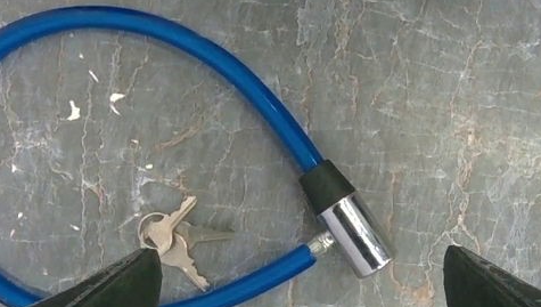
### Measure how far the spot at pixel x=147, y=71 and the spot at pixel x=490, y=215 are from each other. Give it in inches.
~7.9 in.

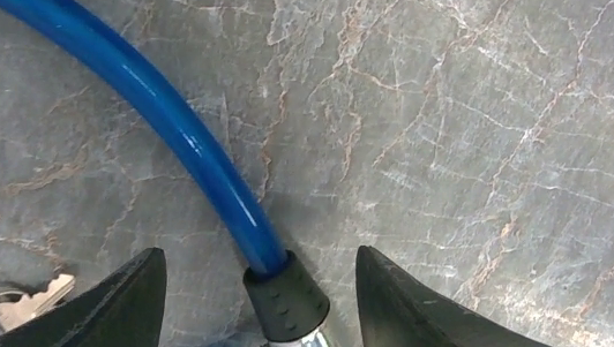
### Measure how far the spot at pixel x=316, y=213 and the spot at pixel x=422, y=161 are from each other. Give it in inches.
~1.5 in.

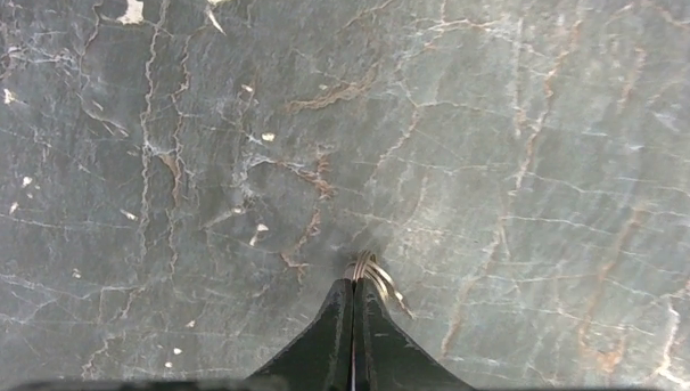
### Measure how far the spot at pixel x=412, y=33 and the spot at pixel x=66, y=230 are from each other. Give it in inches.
~5.1 in.

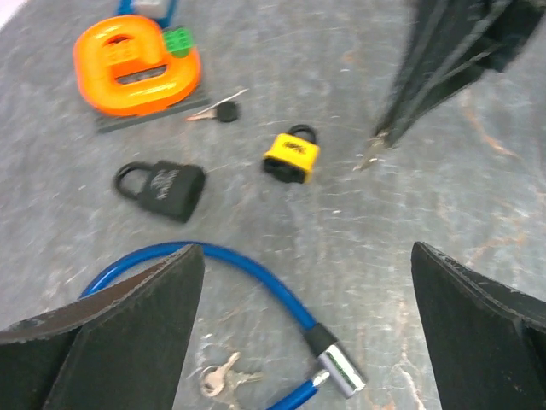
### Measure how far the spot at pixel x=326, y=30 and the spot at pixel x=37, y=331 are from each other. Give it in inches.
~19.3 in.

